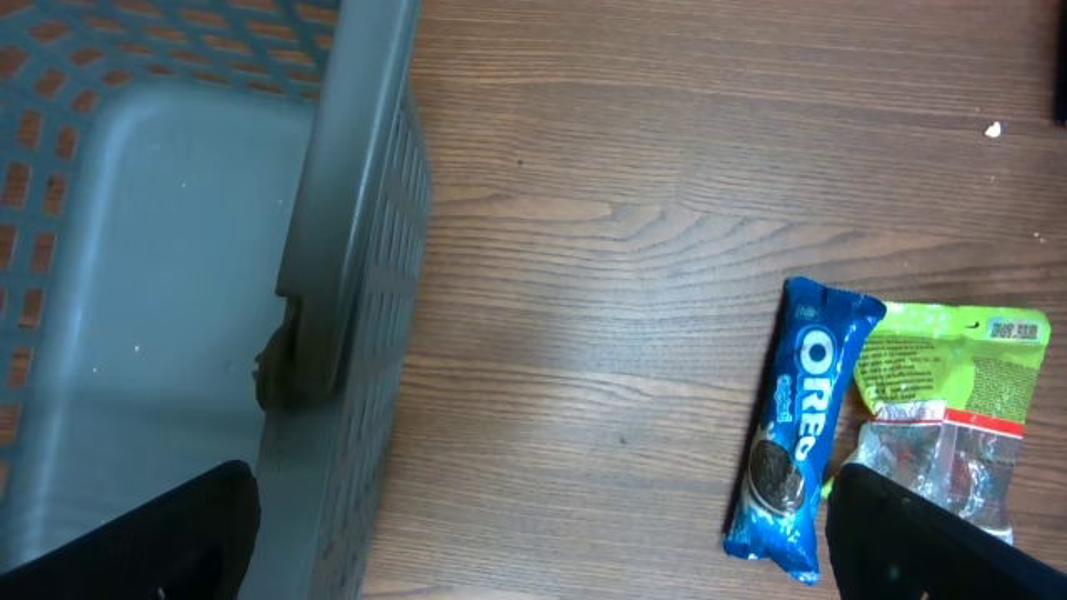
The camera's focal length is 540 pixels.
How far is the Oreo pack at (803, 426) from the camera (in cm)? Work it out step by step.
True span: about 18.7 cm
Edge pixels: (770, 557), (838, 290)
Apparent span = sqrt((838 - 770)^2 + (557 - 290)^2) = 276 px
Distance from the camera = focal length * true span / apparent span = 540 * 18.7 / 276 = 36.6 cm
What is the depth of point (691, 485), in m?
0.390
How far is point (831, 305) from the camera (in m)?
0.367
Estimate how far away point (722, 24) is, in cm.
39.9
